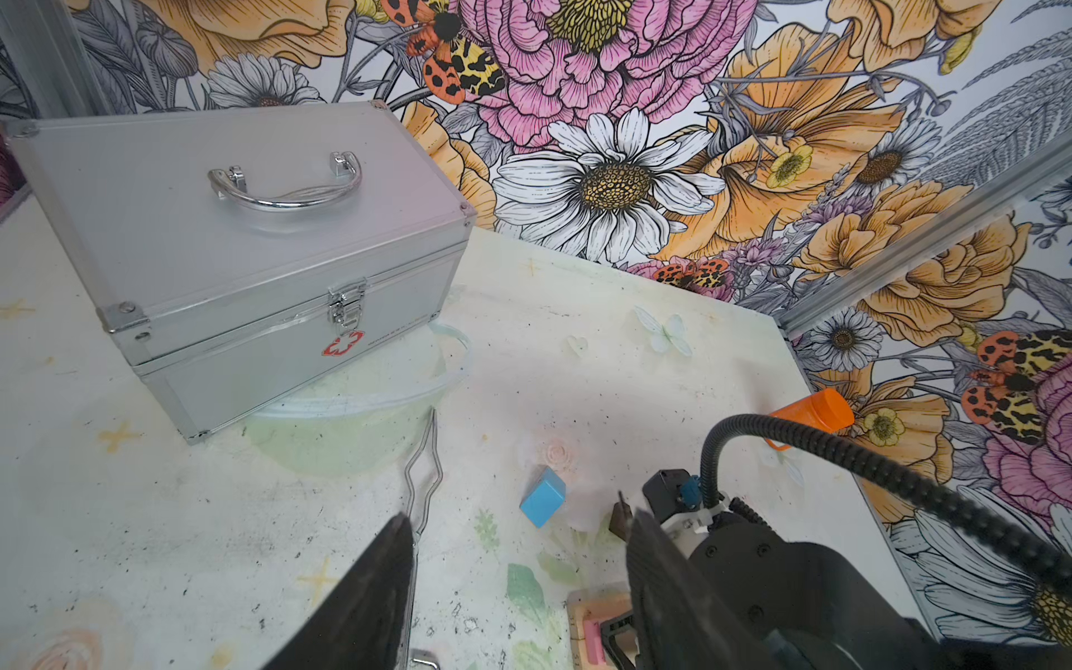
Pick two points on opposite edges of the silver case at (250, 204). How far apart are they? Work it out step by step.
Actual span ≈ 25.3 cm
Edges: (87, 290), (402, 126)
Apparent span = √((402 − 87)² + (290 − 126)²) = 355 px
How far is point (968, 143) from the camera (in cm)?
53.4
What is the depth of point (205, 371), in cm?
25.0
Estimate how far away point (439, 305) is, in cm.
43.7
